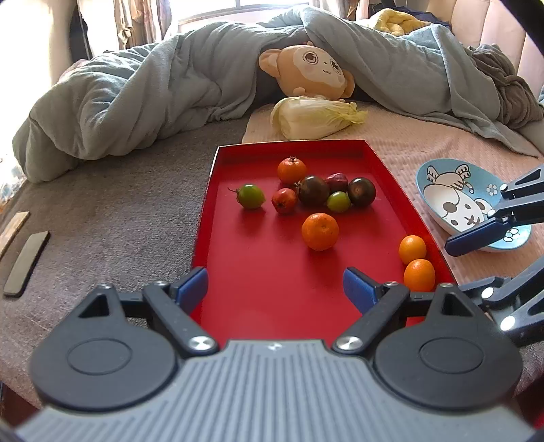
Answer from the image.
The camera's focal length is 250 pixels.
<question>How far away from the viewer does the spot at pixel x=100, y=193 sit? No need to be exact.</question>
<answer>40 centimeters, roughly.</answer>
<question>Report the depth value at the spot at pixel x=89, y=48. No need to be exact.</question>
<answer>Its depth is about 144 centimeters.</answer>
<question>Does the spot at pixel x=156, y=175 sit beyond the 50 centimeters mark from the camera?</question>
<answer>No</answer>
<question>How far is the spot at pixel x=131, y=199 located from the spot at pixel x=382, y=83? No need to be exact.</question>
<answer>60 centimeters or so.</answer>
